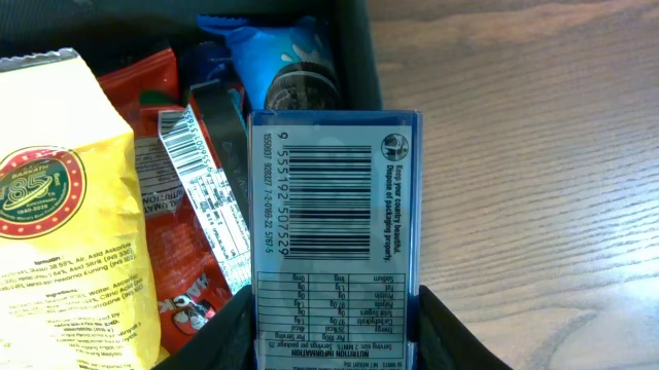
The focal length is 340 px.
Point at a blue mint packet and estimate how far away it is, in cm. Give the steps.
Location: (335, 236)
Edges: (251, 242), (420, 237)
Apparent size = √((420 − 251)² + (242 − 237)²) = 169 px
Actual size ≈ 3.9 cm
Depth = focal length × actual size / apparent size = 340 × 3.9 / 169 = 7.8 cm
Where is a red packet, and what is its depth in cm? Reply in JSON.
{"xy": [138, 82], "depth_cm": 12.6}
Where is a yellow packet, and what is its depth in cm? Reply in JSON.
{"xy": [67, 206], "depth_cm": 9.7}
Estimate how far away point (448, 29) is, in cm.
17.4
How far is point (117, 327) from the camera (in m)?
0.103
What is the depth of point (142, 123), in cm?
12.6
